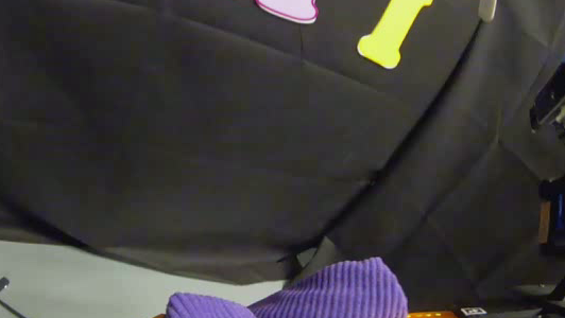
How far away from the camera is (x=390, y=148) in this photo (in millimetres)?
879

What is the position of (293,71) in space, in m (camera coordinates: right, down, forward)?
(0.030, -0.202, 0.679)

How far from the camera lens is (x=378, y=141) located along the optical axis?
0.853 m

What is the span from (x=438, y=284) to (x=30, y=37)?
1.050 metres

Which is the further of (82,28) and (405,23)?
(405,23)

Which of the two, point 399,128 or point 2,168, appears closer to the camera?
point 2,168

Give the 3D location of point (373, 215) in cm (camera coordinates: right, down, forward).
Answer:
(26.0, 17.4, 91.6)

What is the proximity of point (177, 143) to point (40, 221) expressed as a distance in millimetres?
511

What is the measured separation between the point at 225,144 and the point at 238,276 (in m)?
0.493

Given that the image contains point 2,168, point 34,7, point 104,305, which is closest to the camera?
point 34,7

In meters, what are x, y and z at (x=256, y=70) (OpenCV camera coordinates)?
(-0.045, -0.199, 0.653)

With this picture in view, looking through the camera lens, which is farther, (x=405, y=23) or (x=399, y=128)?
(x=399, y=128)

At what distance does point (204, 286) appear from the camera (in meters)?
0.937

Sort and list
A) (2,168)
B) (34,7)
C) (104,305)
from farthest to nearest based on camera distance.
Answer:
(104,305), (2,168), (34,7)

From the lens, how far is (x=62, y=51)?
19.59 inches

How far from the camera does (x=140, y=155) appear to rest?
0.678 m

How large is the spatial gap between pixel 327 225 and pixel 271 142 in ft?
1.249

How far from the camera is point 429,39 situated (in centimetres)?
74.7

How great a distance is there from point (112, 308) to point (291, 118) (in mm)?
757

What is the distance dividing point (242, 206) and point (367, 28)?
1.862 ft

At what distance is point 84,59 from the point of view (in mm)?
524

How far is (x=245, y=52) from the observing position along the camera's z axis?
0.625m

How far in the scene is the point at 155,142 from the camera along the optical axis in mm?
672
